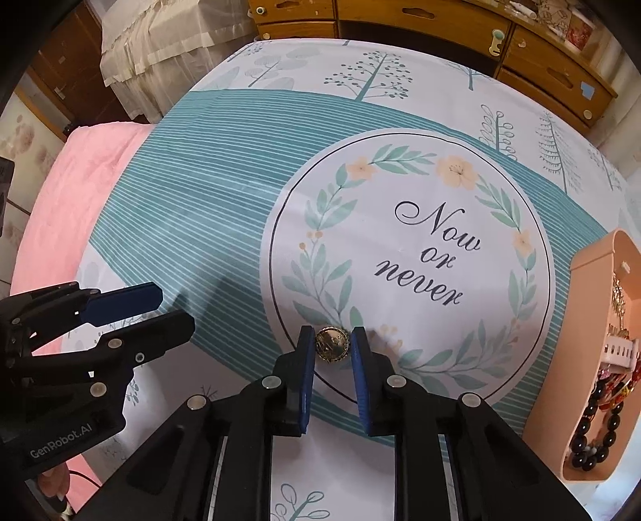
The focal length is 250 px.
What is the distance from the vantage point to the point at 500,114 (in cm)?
16.5

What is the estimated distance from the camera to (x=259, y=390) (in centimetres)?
7.3

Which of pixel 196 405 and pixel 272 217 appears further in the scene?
pixel 272 217

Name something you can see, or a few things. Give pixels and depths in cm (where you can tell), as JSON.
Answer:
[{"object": "black bead bracelet", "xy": [597, 437]}, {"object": "pink organizer box", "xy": [593, 353]}, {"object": "bed", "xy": [224, 192], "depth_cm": 16.5}]

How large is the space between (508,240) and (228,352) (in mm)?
197

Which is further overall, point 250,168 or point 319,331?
point 250,168

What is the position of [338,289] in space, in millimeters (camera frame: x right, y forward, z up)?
(4, 139, -8)

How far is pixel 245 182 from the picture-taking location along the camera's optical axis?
165 millimetres

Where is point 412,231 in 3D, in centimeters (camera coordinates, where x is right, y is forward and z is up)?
(5.0, 14.3, 2.7)

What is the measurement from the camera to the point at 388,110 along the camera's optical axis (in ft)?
0.563

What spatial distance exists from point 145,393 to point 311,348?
149mm

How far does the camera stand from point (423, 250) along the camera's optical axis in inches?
5.50

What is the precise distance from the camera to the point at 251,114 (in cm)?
18.8

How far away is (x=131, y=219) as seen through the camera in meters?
0.176

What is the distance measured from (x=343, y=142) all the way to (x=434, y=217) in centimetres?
8.8

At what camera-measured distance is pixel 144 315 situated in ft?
0.483

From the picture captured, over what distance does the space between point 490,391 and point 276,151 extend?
8.84 inches

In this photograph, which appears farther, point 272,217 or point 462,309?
point 272,217
